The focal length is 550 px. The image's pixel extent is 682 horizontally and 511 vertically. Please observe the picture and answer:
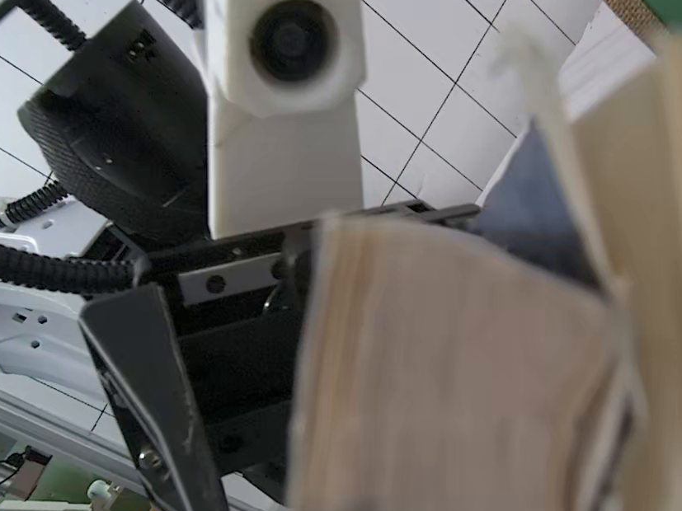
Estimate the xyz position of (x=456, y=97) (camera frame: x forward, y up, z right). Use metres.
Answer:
(0.742, 0.191, 0.157)

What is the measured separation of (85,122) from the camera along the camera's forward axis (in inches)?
8.58

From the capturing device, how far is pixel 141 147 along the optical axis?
224mm

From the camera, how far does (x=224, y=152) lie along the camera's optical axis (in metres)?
0.175

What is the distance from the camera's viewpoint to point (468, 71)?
738 millimetres

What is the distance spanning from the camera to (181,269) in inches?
7.14

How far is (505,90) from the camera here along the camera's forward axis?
743mm

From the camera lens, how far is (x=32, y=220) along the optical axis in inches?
15.06

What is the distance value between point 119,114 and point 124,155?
1.3 centimetres

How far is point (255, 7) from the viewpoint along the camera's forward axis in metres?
0.140

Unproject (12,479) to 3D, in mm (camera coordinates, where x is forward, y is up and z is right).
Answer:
(938, -332, -498)

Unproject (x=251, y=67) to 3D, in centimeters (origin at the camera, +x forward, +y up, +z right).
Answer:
(14.9, 4.2, -2.0)

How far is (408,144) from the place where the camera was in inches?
29.48
